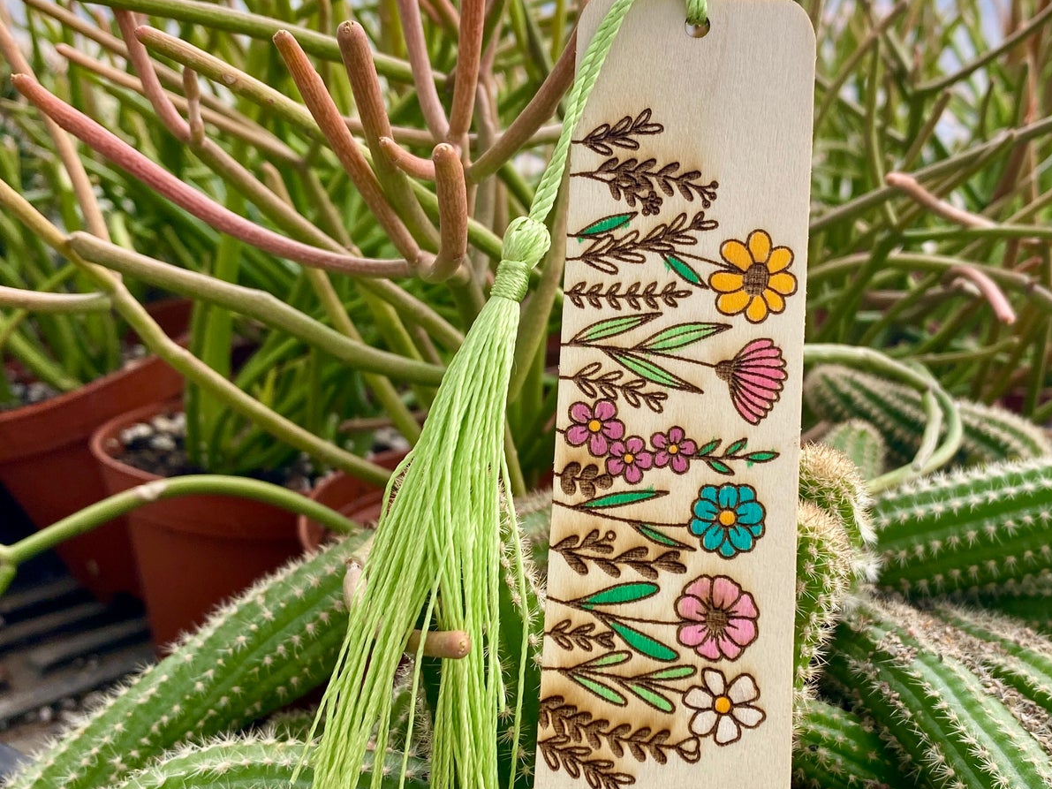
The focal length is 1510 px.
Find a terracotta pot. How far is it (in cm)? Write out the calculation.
Position in the image: (191, 540)
Opposite edges: (94, 430), (237, 594)
Size in the image = sqrt((237 - 94)**2 + (594 - 430)**2) = 218 px
True size ~ 6.7 cm
Distance = focal length * true size / size in the image = 1510 * 6.7 / 218 = 46.4 cm
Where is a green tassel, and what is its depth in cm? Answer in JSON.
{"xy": [457, 534], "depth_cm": 23.8}
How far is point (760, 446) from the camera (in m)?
0.256
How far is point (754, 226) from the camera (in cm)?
26.0
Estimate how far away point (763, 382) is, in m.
0.257
